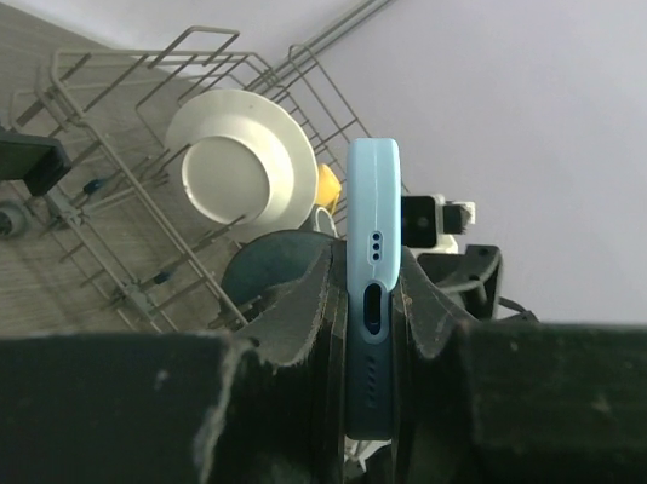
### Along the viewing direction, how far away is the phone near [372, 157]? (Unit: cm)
11.1 cm

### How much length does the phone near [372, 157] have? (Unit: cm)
6.6 cm

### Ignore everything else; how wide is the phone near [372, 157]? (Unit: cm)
1.0 cm

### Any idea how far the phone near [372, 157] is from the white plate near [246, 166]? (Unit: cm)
47.1 cm

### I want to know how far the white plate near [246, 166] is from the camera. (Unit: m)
0.555 m

